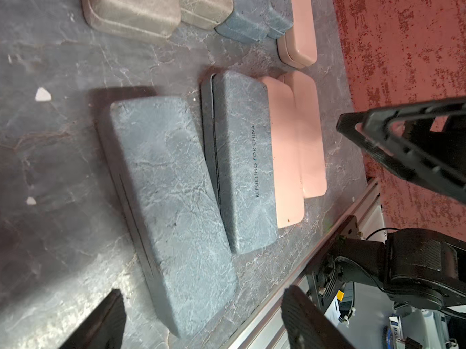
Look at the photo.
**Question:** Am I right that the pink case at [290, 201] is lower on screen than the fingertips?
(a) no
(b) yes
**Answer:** a

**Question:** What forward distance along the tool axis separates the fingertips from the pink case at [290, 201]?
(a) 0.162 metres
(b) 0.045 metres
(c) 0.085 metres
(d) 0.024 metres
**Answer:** a

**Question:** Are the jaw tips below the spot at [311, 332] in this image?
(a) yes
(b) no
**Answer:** b

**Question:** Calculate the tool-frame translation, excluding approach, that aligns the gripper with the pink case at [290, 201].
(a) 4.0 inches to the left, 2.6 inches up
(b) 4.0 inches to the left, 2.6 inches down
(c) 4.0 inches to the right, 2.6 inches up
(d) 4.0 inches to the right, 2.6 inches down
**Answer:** d

